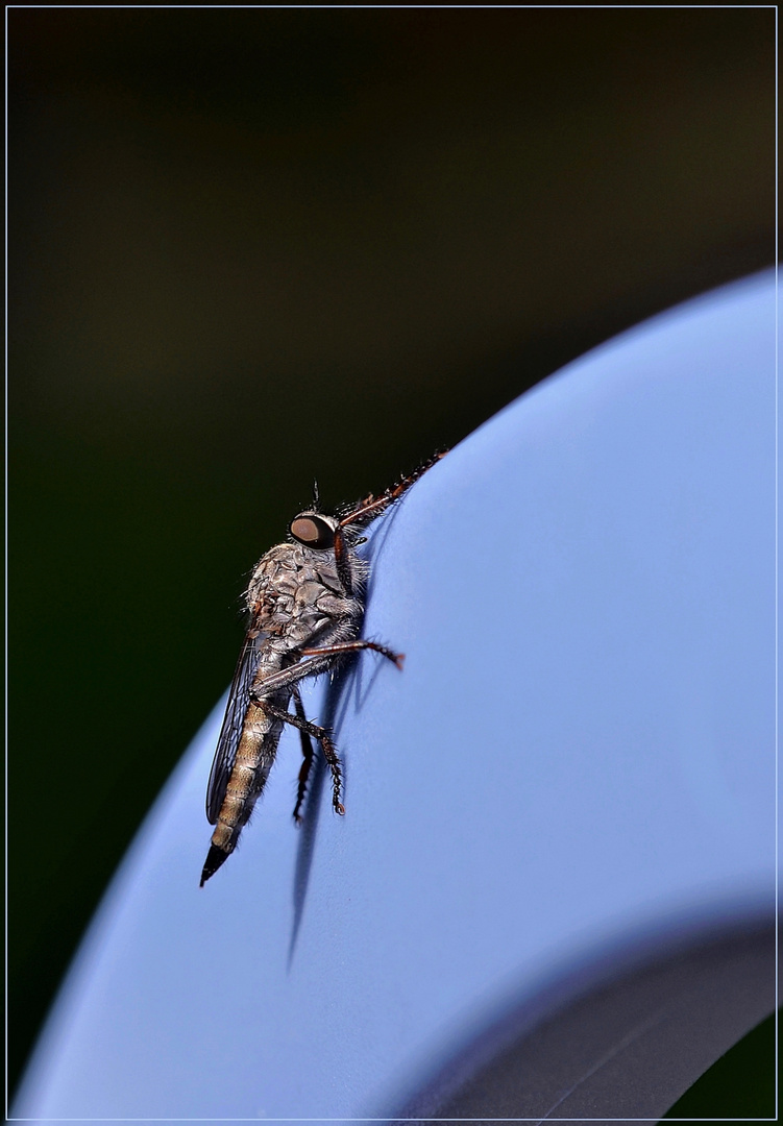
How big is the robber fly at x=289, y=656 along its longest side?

I'd put the robber fly at x=289, y=656 at 2.1 centimeters.

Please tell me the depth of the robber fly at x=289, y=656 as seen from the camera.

The camera is 6.1 centimeters from the robber fly at x=289, y=656.

